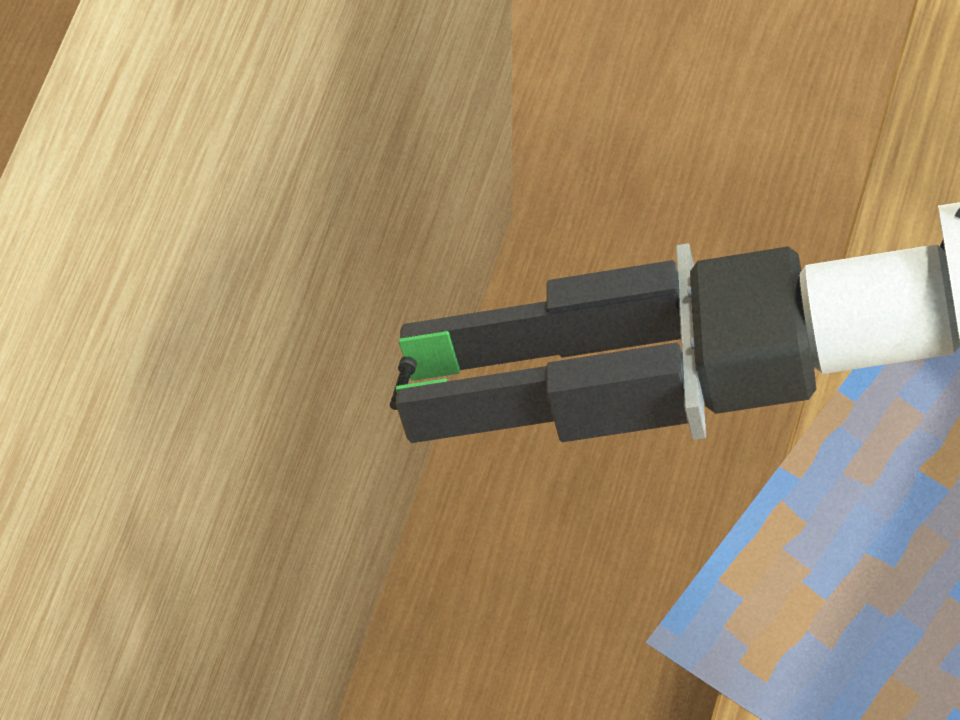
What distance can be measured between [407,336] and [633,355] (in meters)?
0.107

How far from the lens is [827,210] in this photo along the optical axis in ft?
7.791

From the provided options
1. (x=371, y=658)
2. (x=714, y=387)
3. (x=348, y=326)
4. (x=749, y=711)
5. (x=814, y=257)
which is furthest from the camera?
(x=814, y=257)

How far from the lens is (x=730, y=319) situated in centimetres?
120.4

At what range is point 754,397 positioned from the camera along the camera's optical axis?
119.9cm

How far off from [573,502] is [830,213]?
34.2 centimetres

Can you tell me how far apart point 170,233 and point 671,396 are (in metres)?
0.283

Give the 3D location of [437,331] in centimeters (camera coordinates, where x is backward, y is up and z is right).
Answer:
(-124.7, 1.2, -1.9)

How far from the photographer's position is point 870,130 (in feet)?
7.911

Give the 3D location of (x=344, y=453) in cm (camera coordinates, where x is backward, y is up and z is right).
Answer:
(-192.0, -6.3, -9.1)

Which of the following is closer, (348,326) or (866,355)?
(866,355)

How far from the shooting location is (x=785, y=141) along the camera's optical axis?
2407 mm

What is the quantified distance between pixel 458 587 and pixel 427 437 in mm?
999

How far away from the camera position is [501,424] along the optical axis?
122.3cm

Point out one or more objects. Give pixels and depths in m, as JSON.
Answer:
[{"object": "bolt", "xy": [406, 371], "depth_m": 1.247}]

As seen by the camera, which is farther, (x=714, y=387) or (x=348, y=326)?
(x=348, y=326)

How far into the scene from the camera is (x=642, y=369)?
3.918 feet

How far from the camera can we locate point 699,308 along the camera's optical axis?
1.214m
